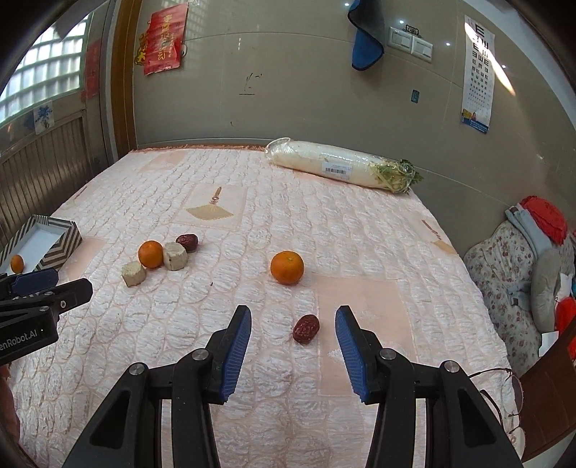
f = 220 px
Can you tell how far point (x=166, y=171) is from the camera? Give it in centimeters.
42.1
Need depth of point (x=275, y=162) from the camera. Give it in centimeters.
45.6
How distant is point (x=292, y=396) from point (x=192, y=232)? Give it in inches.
9.2
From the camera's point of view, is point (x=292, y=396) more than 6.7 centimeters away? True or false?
true
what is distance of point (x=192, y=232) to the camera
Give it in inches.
11.0
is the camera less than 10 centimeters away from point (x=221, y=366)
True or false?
true
